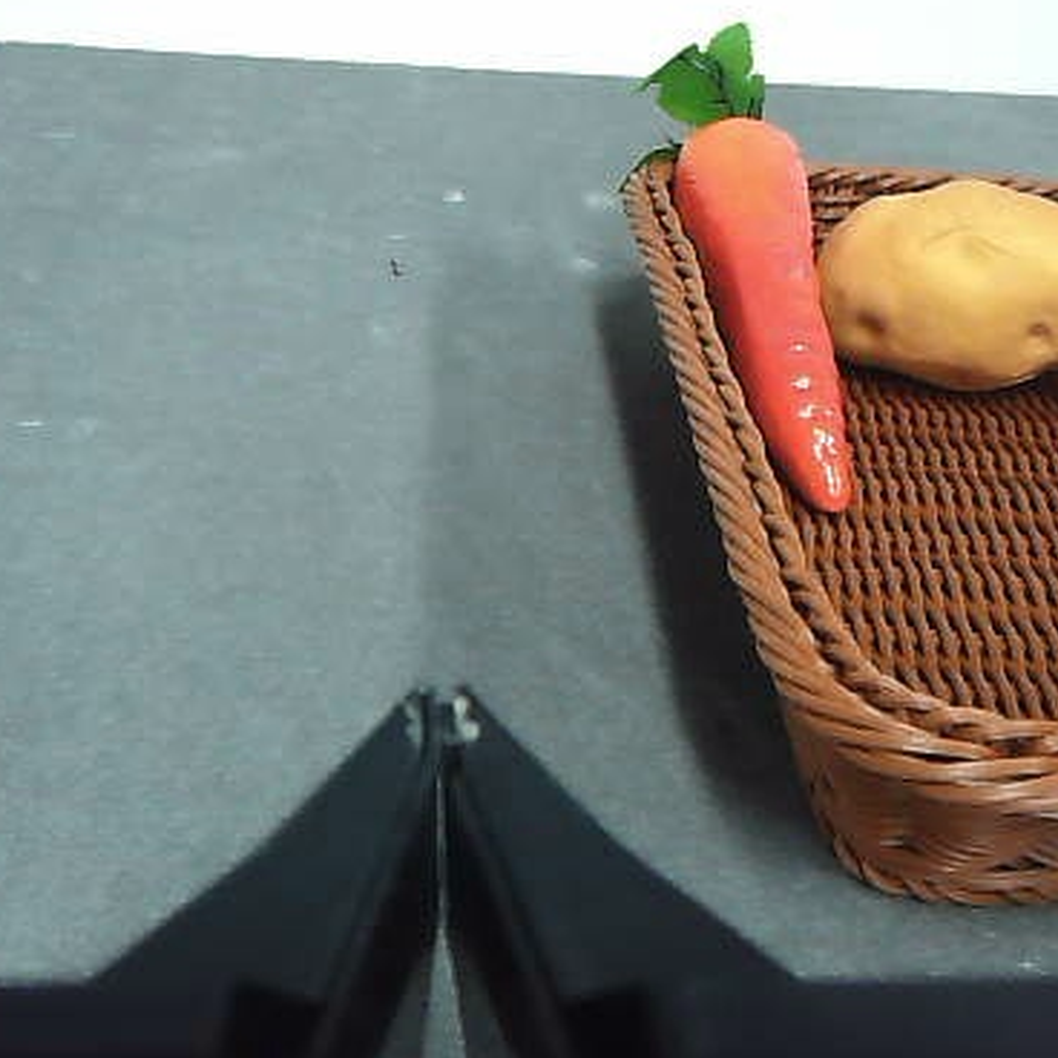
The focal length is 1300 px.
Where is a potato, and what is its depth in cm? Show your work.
Position in the image: (958, 286)
Opposite edges: (948, 182), (990, 388)
Size in the image = √((990 − 948)² + (388 − 182)²) = 210 px
Real size ≈ 6.4 cm
Distance = focal length × real size ÷ size in the image = 1300 × 6.4 ÷ 210 = 39.6 cm
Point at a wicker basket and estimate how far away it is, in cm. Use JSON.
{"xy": [1056, 651], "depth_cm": 31.5}
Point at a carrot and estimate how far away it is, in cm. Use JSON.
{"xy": [743, 185], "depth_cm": 39.7}
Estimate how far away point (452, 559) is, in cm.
34.6
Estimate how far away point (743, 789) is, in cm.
28.3
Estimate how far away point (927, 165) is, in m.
0.653
